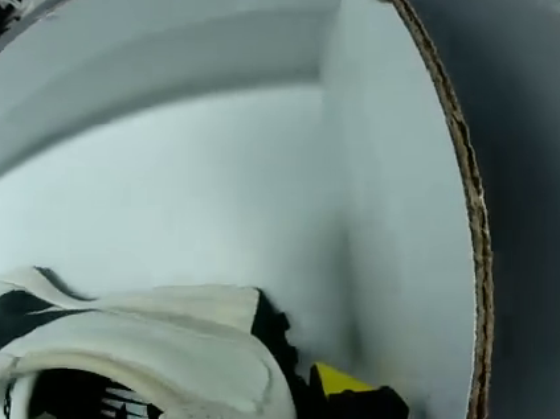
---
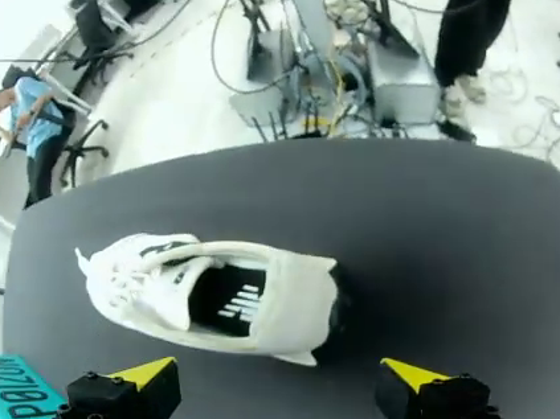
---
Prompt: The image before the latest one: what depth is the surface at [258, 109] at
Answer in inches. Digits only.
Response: 6.3

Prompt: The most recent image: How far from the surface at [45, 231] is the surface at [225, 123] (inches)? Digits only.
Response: 44.2

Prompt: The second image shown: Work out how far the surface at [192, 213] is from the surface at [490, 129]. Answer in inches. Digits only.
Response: 50.5

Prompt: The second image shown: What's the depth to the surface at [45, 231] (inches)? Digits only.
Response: 17.9

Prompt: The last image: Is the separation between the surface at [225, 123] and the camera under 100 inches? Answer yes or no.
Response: Yes.

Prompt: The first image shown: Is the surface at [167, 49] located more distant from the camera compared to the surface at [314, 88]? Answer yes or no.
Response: No.

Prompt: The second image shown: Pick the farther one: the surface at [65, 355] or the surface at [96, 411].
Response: surface at [65, 355]

